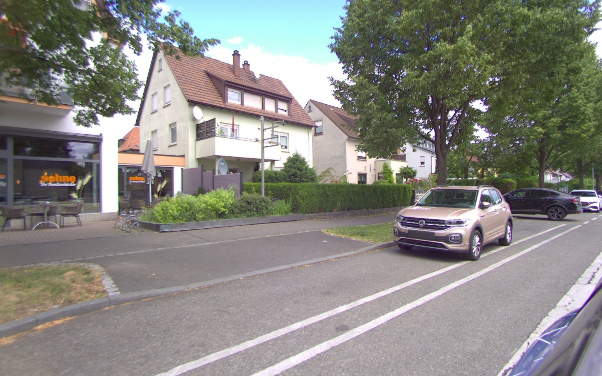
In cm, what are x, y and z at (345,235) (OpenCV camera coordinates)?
(139, 138, 878)

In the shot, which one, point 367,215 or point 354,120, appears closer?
point 354,120

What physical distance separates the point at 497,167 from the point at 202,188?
26.7 m

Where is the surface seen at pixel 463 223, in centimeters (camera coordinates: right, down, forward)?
(339, 77, 633)

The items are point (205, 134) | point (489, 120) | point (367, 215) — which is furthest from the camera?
point (489, 120)

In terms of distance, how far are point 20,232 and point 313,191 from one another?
9530 mm

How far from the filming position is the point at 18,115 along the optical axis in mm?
10014

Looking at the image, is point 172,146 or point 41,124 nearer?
point 41,124

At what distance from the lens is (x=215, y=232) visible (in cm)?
884

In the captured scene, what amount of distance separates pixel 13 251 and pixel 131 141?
41.3 meters

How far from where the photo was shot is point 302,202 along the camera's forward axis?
499 inches

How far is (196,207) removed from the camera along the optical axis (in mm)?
10079

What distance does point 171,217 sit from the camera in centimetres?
958

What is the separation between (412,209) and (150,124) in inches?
891

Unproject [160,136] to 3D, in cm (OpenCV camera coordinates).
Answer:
(-995, -335, 2275)

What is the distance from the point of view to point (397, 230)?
23.3ft

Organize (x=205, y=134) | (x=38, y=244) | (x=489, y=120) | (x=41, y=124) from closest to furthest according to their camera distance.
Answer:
(x=38, y=244)
(x=41, y=124)
(x=205, y=134)
(x=489, y=120)

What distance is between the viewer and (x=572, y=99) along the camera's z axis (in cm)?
1987

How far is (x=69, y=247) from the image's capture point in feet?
22.0

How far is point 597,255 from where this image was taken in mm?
6890

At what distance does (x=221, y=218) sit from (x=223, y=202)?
512 millimetres

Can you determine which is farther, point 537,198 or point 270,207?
point 537,198

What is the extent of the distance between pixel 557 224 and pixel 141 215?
15976mm
